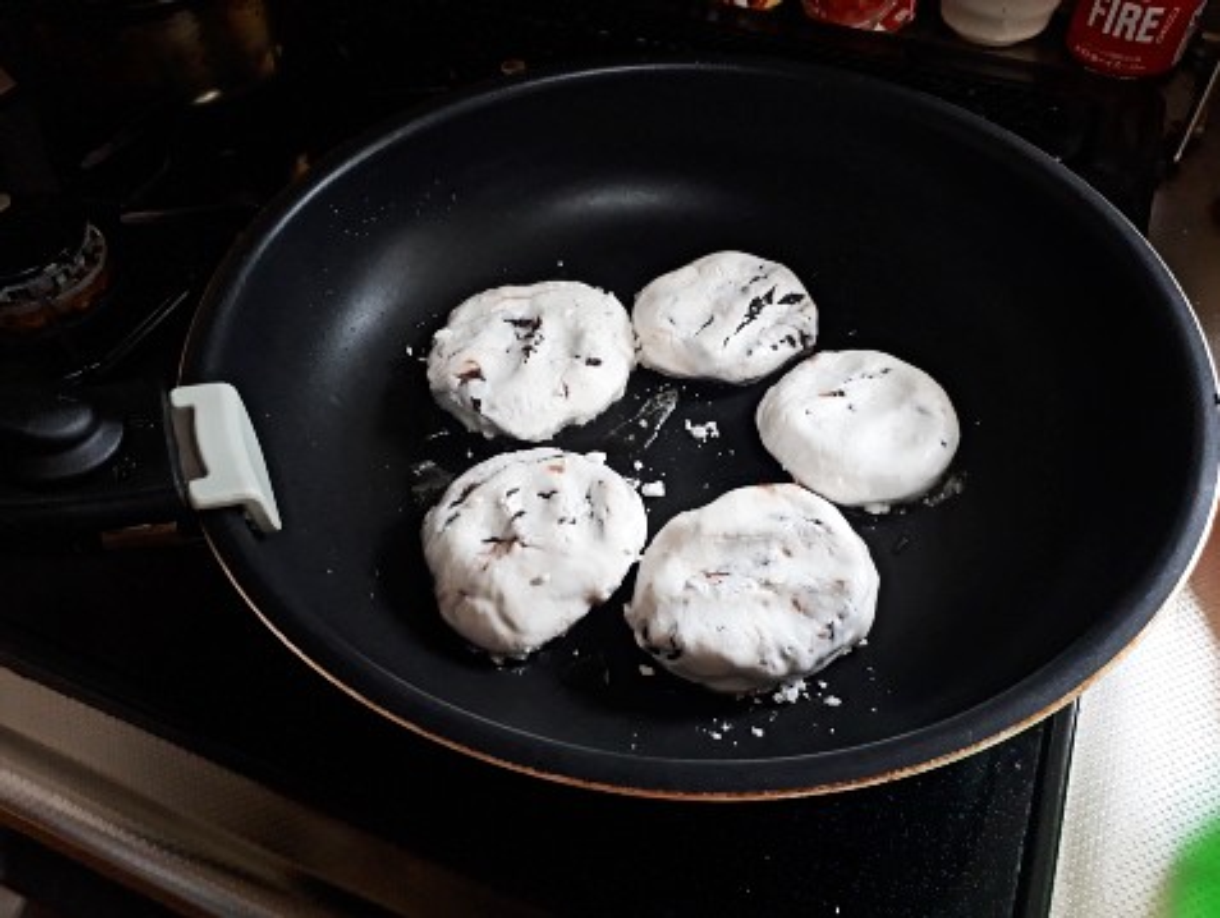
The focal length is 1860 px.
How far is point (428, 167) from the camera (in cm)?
58.7
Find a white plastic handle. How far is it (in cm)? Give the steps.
Location: (221, 453)
Opposite edges: (187, 387), (262, 530)
Size in pixels = √((262 − 187)² + (530 − 387)²) = 161 px
Actual size ≈ 4.2 cm
Distance = focal length × actual size / size in pixels = 1860 × 4.2 / 161 = 48.5 cm
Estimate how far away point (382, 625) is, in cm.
51.2
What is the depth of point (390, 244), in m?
0.589
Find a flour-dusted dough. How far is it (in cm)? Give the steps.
Location: (753, 589)
Opposite edges: (627, 620), (870, 561)
Size in pixels = √((870 − 627)² + (620 − 561)²) = 250 px
Actual size ≈ 6.7 cm
Distance = focal length × actual size / size in pixels = 1860 × 6.7 / 250 = 49.8 cm
